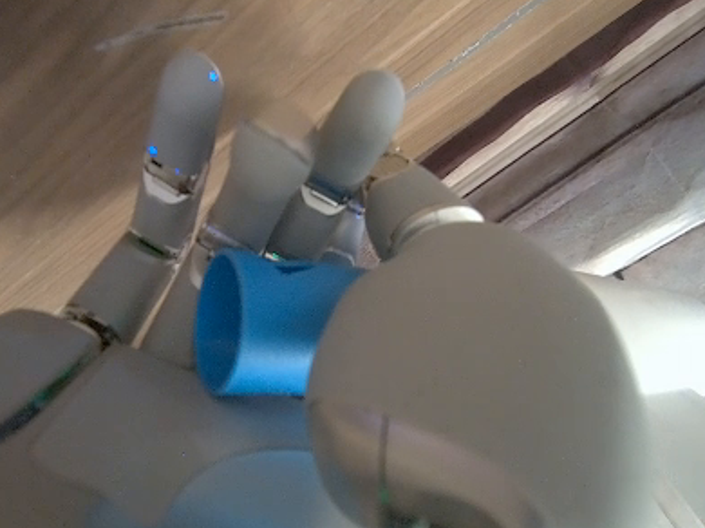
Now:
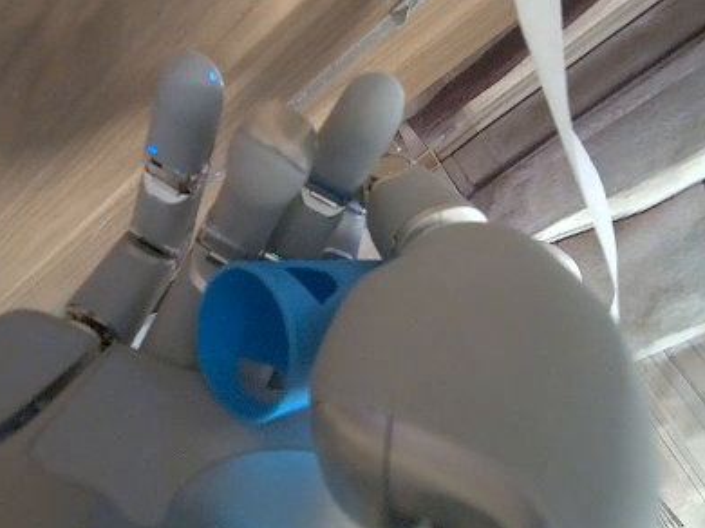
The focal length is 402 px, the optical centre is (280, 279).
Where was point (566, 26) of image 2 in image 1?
[495, 139]
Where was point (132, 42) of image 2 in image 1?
[124, 177]
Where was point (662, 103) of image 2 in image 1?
[576, 207]
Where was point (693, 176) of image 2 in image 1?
[606, 269]
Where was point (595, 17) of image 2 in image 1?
[518, 133]
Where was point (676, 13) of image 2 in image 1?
[580, 136]
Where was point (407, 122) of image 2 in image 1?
hidden
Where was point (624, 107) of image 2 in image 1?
[546, 209]
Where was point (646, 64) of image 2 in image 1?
[560, 174]
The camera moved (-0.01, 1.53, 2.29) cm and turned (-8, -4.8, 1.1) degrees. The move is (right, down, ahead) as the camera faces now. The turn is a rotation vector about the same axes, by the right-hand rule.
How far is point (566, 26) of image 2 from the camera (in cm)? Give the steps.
Same point in image 1: (495, 139)
Lens distortion: small, but non-square pixels can throw off triangulation
Estimated depth ≈ 42.4 cm
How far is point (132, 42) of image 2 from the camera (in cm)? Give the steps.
Same point in image 1: (124, 177)
Lens distortion: small, but non-square pixels can throw off triangulation
Estimated depth ≈ 13.6 cm
